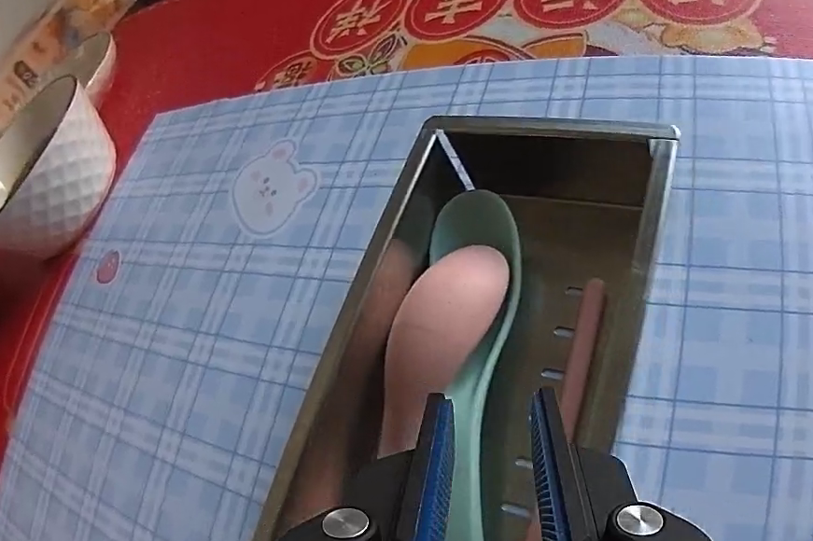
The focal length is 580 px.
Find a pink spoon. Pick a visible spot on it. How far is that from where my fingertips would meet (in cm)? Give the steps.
Where the fingertips would meet: at (490, 436), depth ≈ 12.9 cm
Pink spoon: at (452, 302), depth ≈ 19.0 cm
Forward = object depth - fingertip depth = 19.0 - 12.9 = 6.1 cm
Right of the fingertips ≈ -1.2 cm
Down from the fingertips ≈ -2.8 cm
Total distance = √(forward² + right² + down²) = √(6.1² + (-1.2)² + (-2.8)²) = 6.8 cm
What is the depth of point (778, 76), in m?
0.23
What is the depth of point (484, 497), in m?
0.18
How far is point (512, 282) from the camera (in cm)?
19.9
